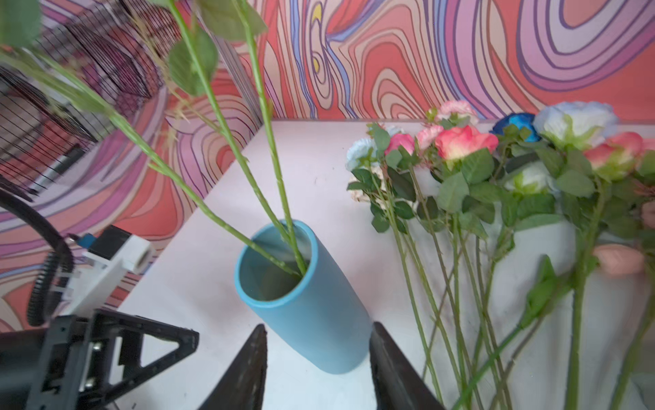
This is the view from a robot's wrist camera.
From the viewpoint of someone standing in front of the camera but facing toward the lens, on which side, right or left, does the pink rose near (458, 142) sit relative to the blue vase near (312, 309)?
left
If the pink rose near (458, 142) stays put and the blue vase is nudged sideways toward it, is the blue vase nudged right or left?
right
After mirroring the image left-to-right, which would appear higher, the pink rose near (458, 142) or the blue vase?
the pink rose
